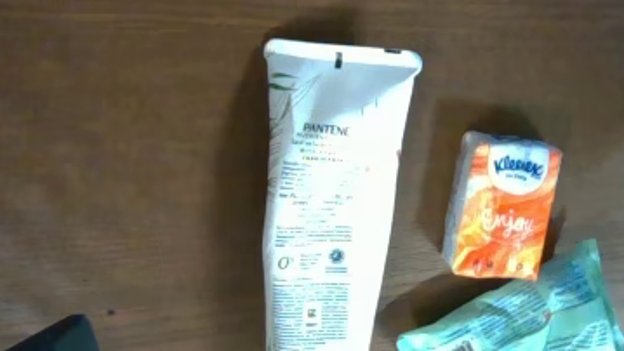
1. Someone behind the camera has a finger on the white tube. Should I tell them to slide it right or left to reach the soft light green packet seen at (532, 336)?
right
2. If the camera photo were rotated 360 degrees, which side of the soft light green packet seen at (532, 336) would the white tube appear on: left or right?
left
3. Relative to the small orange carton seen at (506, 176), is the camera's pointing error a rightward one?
no
